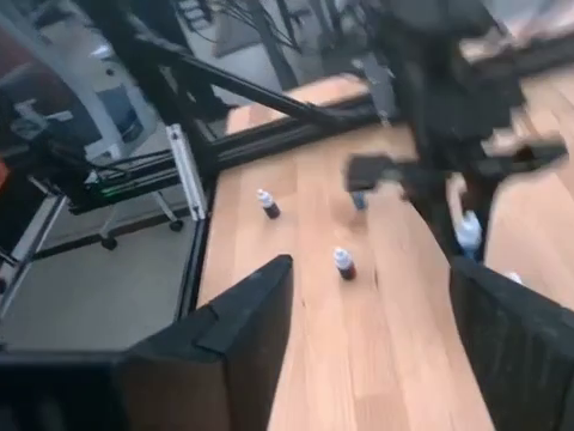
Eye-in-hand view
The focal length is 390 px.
Q1. How far in front of the tool tip does the white cap located at x=468, y=228 sit along the tool axis, ignoring sideways offset? Tell me briefly.
A1. 0.196 m along the approach axis.

Q2. The white cap located at x=468, y=228 is on the left or the right of the end effector? Answer in a sentence.
A2. That's right.

